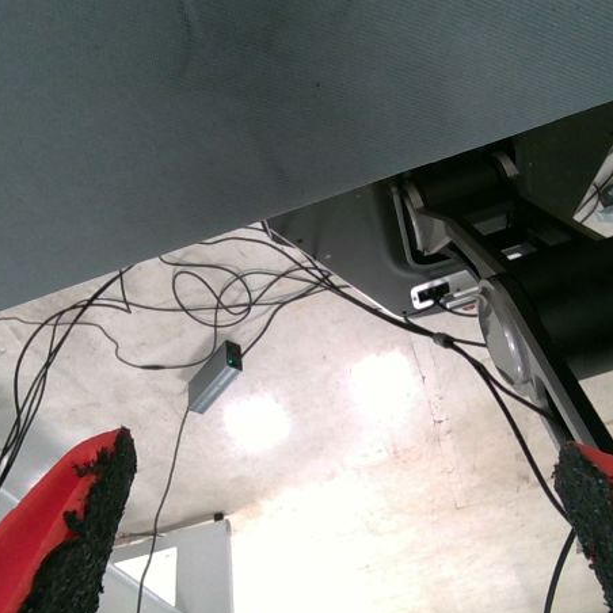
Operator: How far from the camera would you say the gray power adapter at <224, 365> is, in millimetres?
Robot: 1390 millimeters
